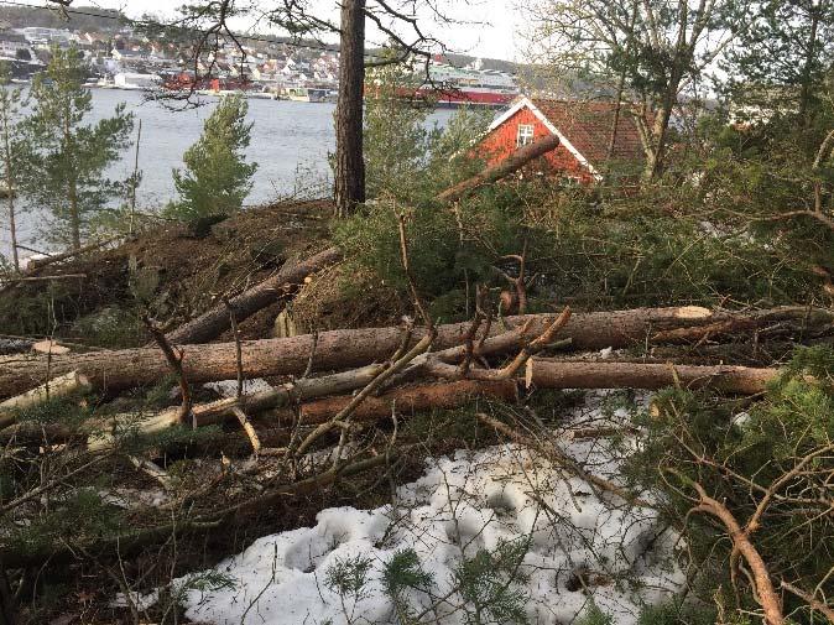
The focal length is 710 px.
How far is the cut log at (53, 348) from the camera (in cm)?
504.3
